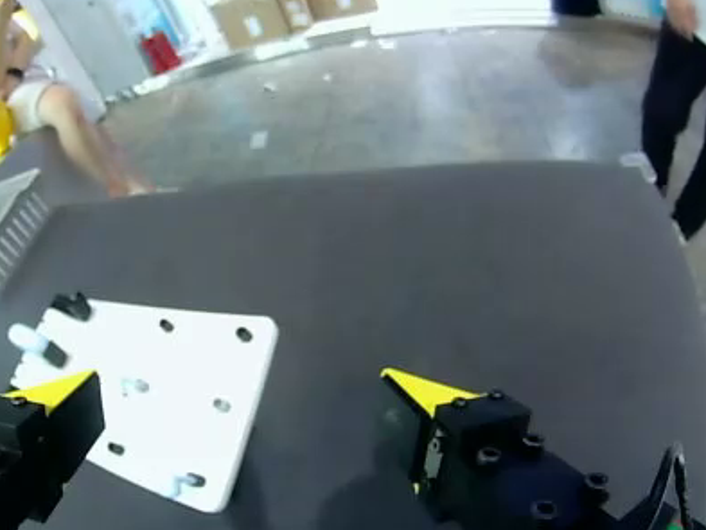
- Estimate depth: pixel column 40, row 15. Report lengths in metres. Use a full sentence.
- Along the camera's viewing axis, pixel column 40, row 15 is 1.944 m out.
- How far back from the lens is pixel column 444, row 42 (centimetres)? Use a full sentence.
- In camera coordinates, pixel column 444, row 42 has a depth of 219.5 cm.
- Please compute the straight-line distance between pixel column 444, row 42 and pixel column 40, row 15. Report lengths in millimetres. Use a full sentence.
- The straight-line distance between pixel column 444, row 42 and pixel column 40, row 15 is 3401 mm.
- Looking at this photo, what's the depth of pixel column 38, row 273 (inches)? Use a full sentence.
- Pixel column 38, row 273 is at a depth of 15.8 in.
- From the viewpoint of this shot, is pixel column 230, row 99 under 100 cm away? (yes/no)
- no
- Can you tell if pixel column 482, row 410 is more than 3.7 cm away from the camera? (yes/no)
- yes
